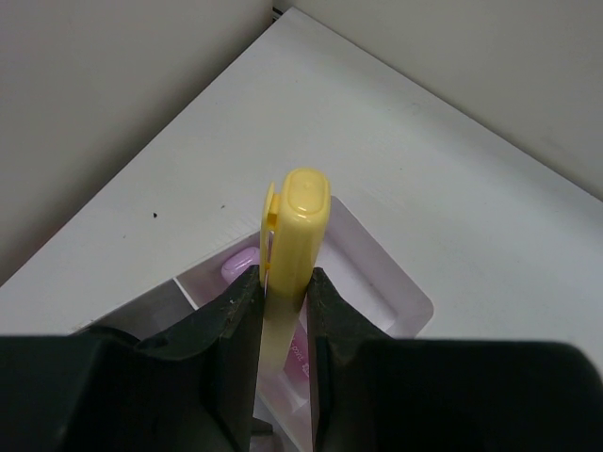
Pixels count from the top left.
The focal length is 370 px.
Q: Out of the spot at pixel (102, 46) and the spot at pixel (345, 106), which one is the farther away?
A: the spot at pixel (345, 106)
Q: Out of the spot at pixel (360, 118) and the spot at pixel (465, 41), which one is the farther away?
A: the spot at pixel (360, 118)
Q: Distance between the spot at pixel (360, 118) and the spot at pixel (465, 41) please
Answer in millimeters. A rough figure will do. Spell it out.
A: ninety-six millimetres
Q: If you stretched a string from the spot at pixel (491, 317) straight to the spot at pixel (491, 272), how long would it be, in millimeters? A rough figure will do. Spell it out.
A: thirty-four millimetres
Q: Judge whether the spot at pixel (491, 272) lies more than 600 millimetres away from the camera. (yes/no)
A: no
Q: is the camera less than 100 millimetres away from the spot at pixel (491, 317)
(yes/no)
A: no
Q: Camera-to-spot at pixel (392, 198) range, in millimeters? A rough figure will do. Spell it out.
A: two hundred ninety-eight millimetres
